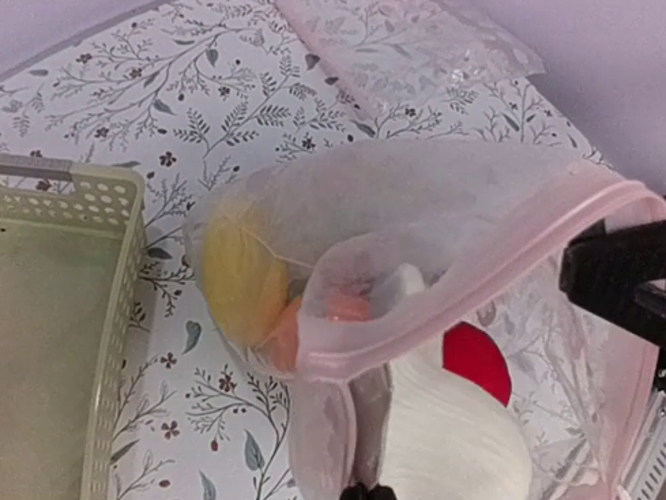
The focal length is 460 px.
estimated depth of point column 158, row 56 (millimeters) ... 484
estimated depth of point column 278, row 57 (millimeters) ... 519
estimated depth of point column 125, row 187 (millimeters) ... 322
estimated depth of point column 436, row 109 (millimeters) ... 536
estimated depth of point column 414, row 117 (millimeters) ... 521
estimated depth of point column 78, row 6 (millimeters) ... 461
